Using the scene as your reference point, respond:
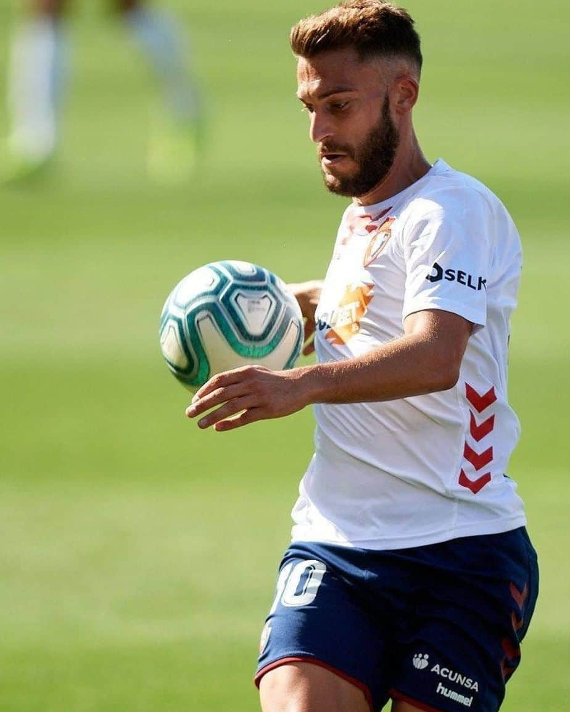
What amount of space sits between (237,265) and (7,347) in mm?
14455

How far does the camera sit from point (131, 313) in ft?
84.0

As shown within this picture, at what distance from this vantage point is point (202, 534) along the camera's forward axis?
53.0ft

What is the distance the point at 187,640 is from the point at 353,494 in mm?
4457

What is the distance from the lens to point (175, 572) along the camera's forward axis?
49.1 feet

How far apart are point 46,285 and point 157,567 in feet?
40.4

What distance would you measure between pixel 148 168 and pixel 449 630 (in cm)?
3129

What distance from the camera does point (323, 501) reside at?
922 cm

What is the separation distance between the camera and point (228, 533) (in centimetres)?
1623

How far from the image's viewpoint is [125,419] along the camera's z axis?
20.5 m

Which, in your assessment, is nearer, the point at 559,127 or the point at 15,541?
the point at 15,541

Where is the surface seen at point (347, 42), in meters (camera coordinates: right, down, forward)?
(0.17, -0.84, 8.81)

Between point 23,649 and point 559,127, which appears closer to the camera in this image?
point 23,649

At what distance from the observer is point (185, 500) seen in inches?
683

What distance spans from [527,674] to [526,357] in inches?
420

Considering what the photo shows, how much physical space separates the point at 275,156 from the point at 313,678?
112ft

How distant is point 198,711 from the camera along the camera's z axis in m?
12.1

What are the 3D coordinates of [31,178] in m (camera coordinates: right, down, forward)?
(-2.77, -1.95, 36.02)

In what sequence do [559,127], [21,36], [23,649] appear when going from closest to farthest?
[23,649] → [559,127] → [21,36]

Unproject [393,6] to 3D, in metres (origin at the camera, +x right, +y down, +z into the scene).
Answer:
(0.30, -0.97, 9.17)

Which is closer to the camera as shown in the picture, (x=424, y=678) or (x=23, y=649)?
(x=424, y=678)

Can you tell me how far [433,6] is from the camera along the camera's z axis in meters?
73.2

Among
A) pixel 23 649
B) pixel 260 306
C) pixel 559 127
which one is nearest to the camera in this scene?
pixel 260 306
